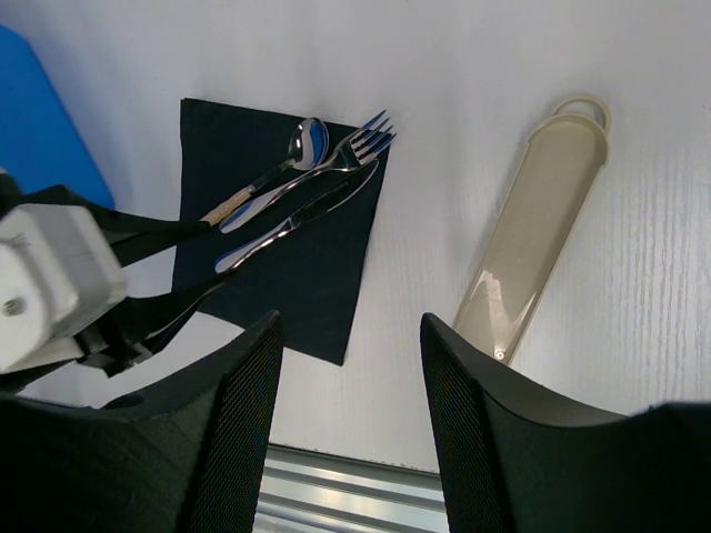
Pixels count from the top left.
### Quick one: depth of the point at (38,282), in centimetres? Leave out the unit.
14.5

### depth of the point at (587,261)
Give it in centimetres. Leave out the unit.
29.0

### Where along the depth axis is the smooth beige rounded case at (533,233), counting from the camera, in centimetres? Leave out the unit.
29.6

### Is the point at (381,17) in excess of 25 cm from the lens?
Yes

